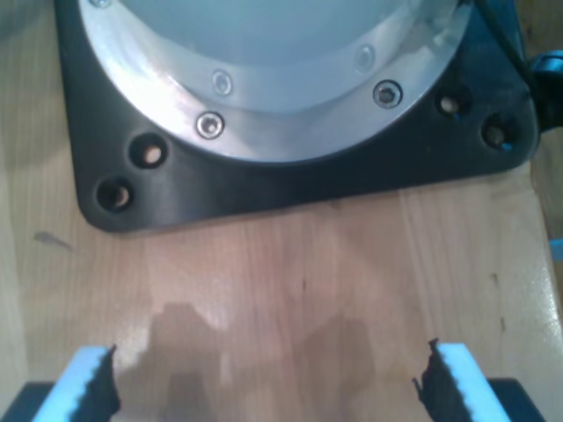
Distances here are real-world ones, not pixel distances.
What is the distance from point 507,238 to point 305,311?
0.221 feet

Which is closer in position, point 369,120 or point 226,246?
point 369,120

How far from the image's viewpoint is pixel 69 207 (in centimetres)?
17.8

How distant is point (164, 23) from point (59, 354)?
0.123 meters

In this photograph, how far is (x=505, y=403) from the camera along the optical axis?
11.1cm

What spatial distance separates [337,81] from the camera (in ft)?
0.374

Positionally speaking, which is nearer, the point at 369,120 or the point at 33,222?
the point at 369,120

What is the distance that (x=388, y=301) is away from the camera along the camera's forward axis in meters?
0.170

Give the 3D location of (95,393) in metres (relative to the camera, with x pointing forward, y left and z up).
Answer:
(0.113, 0.039, -0.037)

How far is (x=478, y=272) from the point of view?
0.169 metres

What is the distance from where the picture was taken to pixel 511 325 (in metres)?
0.167

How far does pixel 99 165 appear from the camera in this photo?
0.173 meters

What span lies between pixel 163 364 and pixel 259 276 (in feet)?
0.136

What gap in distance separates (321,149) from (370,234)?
0.035 m

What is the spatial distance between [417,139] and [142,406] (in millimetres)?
119

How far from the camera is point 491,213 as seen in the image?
17.0cm

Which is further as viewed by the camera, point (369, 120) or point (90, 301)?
point (90, 301)

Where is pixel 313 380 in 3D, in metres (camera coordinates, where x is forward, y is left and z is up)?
(0.169, -0.010, -0.052)

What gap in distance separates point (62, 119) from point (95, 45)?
31 mm

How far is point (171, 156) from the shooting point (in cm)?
16.1

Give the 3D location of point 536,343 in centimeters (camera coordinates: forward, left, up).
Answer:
(16.6, -7.8, -3.9)
